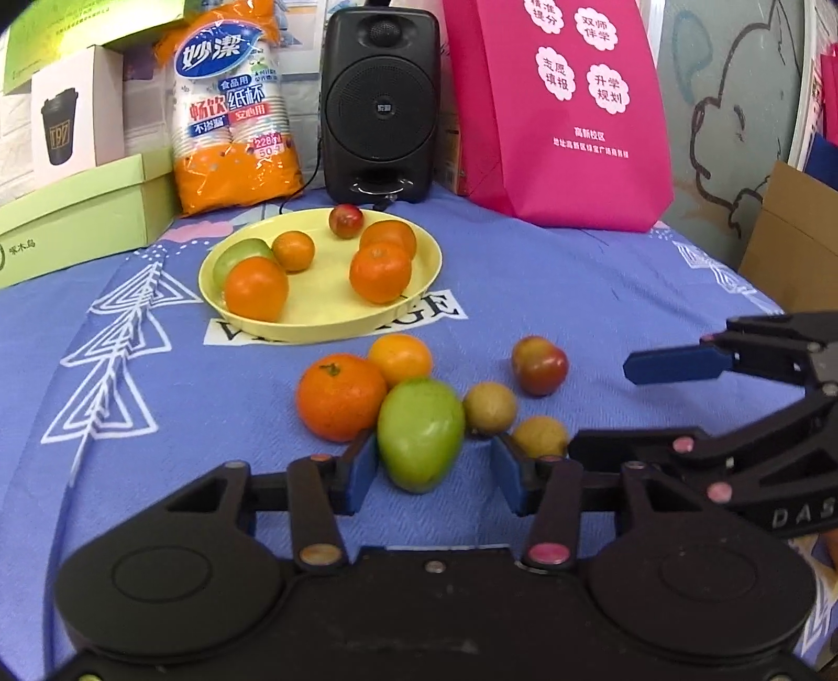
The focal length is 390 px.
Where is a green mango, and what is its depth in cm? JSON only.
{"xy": [420, 434], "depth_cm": 13.8}
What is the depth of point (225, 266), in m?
0.23
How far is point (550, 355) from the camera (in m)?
0.19
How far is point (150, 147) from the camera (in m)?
0.36
